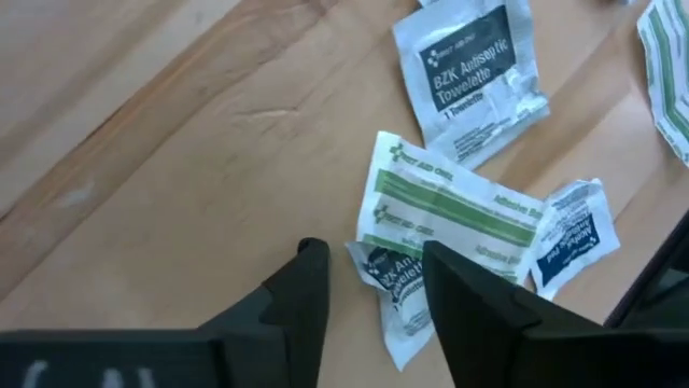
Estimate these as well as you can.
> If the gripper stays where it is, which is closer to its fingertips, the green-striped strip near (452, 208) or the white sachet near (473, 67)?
the green-striped strip
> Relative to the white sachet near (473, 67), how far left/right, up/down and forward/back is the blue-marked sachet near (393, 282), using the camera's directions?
left by 2.4 centimetres; down by 6.8 centimetres; forward by 0.8 centimetres
